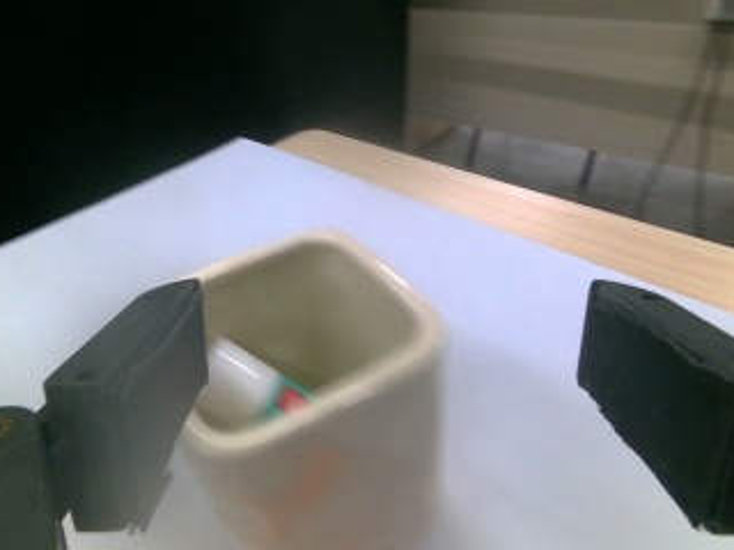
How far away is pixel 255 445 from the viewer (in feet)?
0.389

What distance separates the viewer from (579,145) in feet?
4.565

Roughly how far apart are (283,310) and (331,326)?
21 millimetres

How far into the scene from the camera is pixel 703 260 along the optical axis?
362 mm

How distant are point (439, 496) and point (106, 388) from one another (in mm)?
186

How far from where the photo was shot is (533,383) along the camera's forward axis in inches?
10.19

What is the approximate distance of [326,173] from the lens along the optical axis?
1.524 ft

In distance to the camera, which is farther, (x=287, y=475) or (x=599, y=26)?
(x=599, y=26)

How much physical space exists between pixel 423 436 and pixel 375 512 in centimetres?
3.4

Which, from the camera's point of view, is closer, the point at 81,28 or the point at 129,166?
the point at 81,28

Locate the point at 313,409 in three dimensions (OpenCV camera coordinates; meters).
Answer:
(-0.014, 0.034, 0.124)

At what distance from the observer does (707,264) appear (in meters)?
0.357

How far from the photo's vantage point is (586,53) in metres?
1.255

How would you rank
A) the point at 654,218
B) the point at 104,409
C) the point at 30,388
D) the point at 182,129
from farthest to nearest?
the point at 654,218, the point at 182,129, the point at 30,388, the point at 104,409

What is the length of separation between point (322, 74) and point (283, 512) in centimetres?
99.1

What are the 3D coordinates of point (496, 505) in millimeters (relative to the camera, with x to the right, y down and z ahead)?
(54, 97, 211)

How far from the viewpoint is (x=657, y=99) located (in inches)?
47.88

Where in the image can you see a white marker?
[246, 386]
